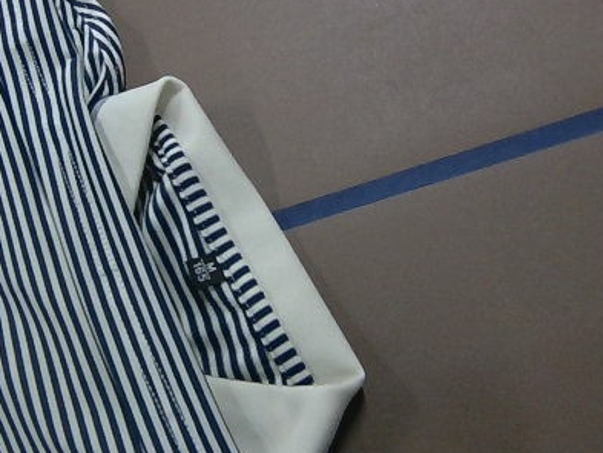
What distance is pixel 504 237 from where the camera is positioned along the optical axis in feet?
1.015

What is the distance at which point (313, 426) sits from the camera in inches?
11.45

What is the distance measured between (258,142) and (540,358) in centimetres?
15.1

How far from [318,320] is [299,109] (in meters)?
0.099

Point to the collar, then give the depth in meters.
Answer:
(260,269), 0.314 meters

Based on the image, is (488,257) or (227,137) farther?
(227,137)

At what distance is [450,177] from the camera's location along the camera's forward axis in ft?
1.042

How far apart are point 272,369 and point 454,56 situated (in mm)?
163

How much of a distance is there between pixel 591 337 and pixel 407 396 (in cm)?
7.6

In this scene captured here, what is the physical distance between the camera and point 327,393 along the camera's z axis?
0.955 feet

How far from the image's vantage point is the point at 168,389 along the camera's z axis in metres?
0.297

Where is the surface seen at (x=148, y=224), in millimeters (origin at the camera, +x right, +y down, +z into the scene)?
(-69, -1, 317)

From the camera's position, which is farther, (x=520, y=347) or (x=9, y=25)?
(x=9, y=25)

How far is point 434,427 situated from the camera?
29.7 centimetres

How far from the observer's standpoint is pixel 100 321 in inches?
11.95

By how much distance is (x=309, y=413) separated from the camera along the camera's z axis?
11.52 inches

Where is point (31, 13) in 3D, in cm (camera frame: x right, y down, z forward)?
(-13.3, -10.5, 33.4)
